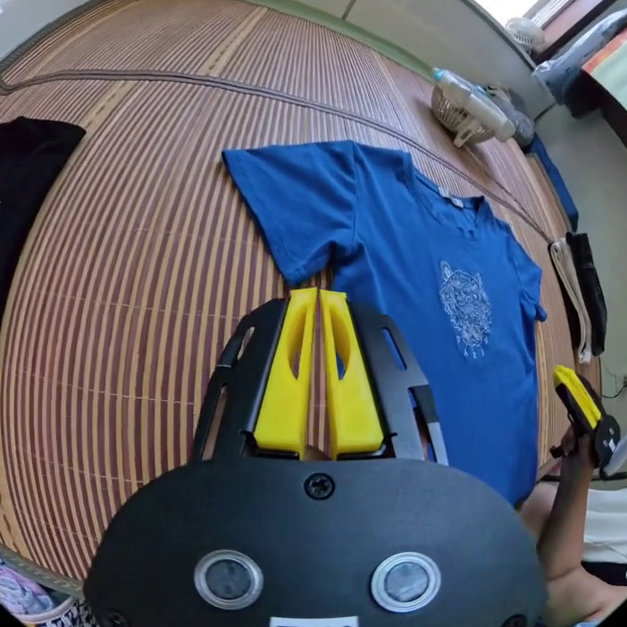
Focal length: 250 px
Depth estimate for the spot at (x=392, y=237), please. I need it in inches. Digits only.
19.1
Estimate the camera's range to the spot at (x=210, y=179). I need it in inches. Digits only.
15.2
What's the as-the-crow-flies distance from the spot at (x=316, y=209) to the spot at (x=146, y=106), in inches? Digits only.
18.7
Depth reading at the spot at (x=311, y=65), in inches? Digits only.
24.6
Is the spot at (x=207, y=328) in front of the spot at (x=316, y=209), as seen from the camera?
yes
Give the depth of the spot at (x=146, y=106) relative to the camera. I need it in inches. Digits only.
14.4
Between the spot at (x=311, y=65) and the spot at (x=210, y=179), what's the distance, in inches? Digits only.
27.8
